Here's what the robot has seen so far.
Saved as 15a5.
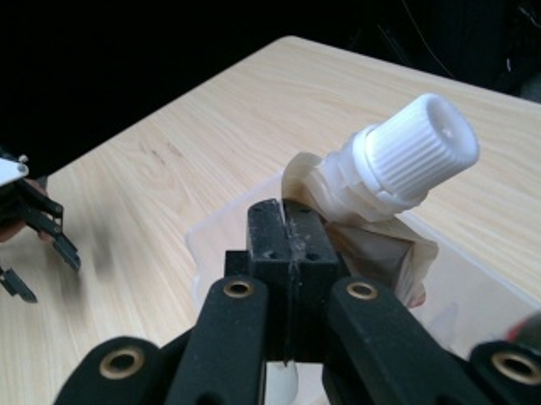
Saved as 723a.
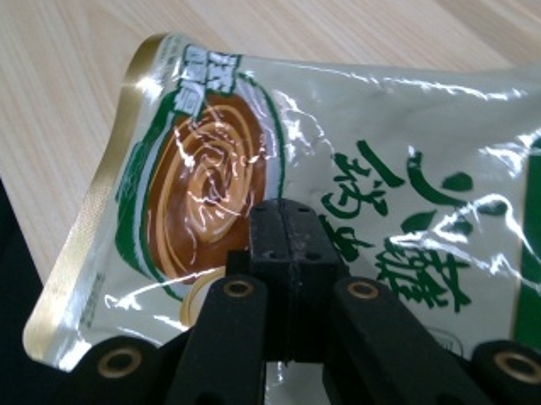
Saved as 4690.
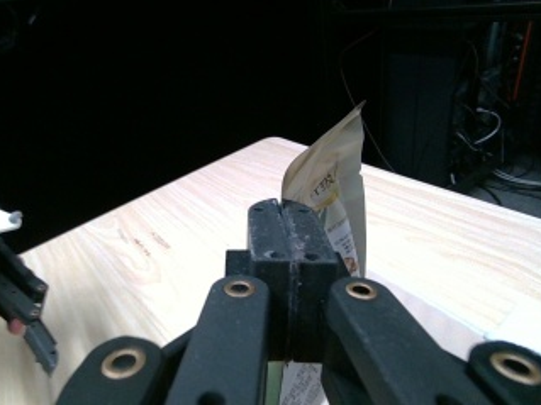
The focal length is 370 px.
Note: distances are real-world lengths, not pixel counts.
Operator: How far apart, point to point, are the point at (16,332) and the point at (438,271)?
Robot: 15.1 inches
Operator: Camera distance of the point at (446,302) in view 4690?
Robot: 13.5 inches
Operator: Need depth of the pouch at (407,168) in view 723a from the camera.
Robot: 3.9 inches
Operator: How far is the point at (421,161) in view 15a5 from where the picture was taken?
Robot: 3.3 inches
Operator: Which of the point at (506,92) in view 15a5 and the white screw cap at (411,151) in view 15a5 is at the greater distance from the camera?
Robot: The point at (506,92) in view 15a5
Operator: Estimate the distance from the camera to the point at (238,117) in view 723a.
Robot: 4.4 inches
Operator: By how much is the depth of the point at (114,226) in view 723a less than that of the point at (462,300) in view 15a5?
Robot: 4.4 inches
